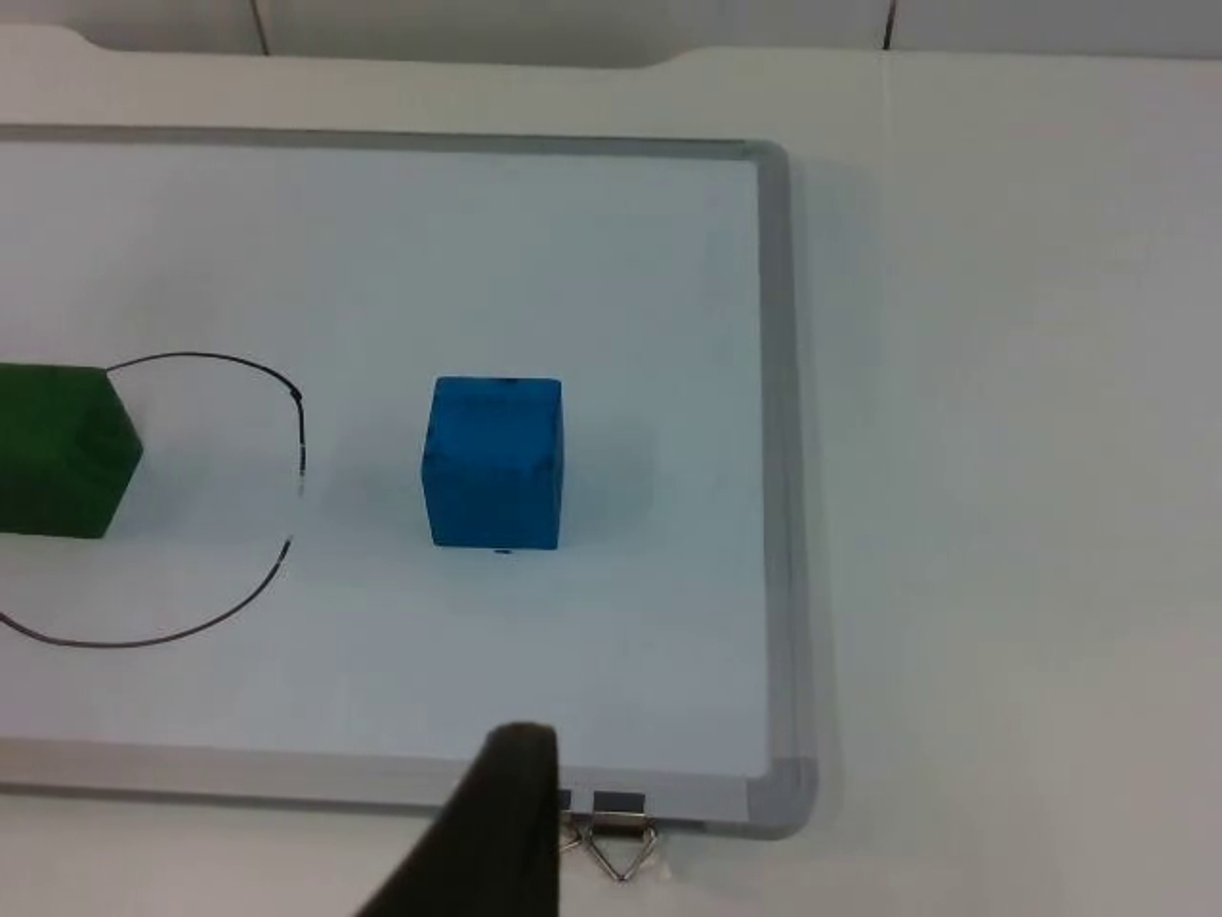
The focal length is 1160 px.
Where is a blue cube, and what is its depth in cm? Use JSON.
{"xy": [493, 461], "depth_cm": 42.6}
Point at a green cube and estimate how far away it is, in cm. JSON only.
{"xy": [58, 449], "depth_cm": 44.5}
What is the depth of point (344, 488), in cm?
49.0
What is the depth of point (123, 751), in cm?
41.7
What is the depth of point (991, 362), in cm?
53.3
